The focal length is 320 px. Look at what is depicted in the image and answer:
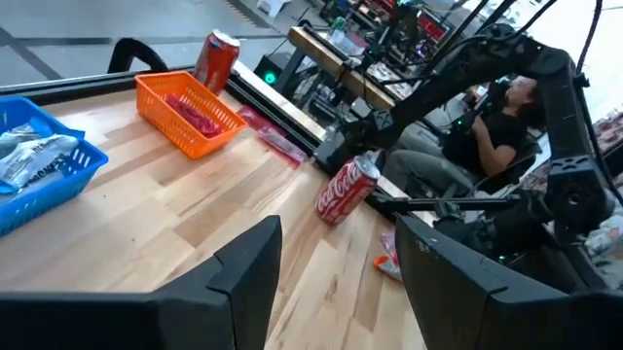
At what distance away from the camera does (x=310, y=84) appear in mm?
2811

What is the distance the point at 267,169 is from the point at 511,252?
410 mm

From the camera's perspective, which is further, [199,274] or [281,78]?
[281,78]

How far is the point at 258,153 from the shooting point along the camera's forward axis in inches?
24.00

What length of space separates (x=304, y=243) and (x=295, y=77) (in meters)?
1.660

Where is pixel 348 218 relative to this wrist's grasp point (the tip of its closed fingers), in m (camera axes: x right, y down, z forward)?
(0.058, 0.062, 0.516)

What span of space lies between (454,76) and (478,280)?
0.549 metres

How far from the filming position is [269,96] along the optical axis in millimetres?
817

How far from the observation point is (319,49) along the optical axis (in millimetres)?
1618

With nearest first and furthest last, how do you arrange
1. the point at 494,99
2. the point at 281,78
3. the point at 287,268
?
the point at 287,268, the point at 281,78, the point at 494,99

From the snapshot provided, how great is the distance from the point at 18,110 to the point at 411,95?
0.569 meters

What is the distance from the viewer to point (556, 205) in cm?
38.9

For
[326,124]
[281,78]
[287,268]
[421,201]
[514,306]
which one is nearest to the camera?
[514,306]

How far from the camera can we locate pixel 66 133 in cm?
32.8

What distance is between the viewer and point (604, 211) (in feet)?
1.197

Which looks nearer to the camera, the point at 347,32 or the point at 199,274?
the point at 199,274

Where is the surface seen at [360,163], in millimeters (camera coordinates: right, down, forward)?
(79, -23, 528)

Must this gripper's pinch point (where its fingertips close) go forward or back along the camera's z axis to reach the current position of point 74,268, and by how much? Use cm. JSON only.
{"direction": "forward", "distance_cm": 18.7}

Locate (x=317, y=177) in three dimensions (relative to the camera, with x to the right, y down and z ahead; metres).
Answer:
(0.009, 0.000, 0.671)

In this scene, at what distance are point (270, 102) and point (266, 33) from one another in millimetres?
4027

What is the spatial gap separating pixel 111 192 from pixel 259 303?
377mm

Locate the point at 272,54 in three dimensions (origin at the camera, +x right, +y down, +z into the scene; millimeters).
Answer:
(-289, -857, 2197)

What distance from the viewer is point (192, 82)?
55.4 cm

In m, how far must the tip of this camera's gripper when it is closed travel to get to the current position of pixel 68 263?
0.313

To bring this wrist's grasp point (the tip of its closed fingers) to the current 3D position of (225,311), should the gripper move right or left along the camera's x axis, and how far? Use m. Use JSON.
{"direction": "left", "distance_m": 0.026}

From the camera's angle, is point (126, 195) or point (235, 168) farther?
point (235, 168)

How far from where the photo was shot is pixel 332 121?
2815 millimetres
